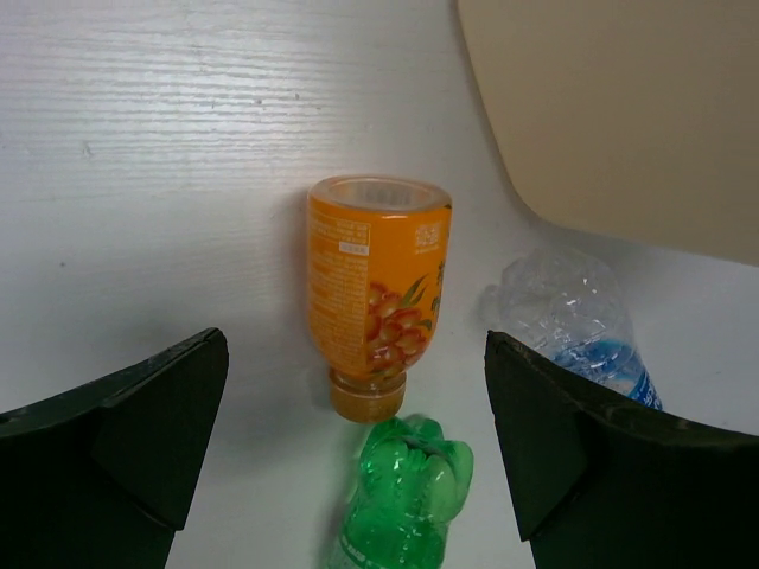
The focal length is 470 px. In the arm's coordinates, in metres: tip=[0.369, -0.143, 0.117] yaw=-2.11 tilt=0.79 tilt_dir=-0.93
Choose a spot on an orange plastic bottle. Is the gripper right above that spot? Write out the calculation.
Orange plastic bottle: at (374, 296)
Going straight down, the gripper lands at: (308, 305)
Error right in the image ≈ 0.021 m
Error up in the image ≈ 0.007 m
Image right, in the arm's axes = (cos(yaw), sin(yaw)) = (cos(-2.11), sin(-2.11)) = (-0.513, -0.858)
Image up, in the arm's axes = (-sin(yaw), cos(yaw)) = (0.858, -0.513)
Move = error right × image right + error up × image up = 0.021 × (-0.513, -0.858) + 0.007 × (0.858, -0.513) = (-0.005, -0.022) m
New position = tip + move = (0.369, -0.143) + (-0.005, -0.022) = (0.364, -0.165) m
Length of the move = √((-0.005)² + (-0.022)²) = 0.023 m
Lined up (within 0.02 m)? 0.023 ≥ 0.02, so no
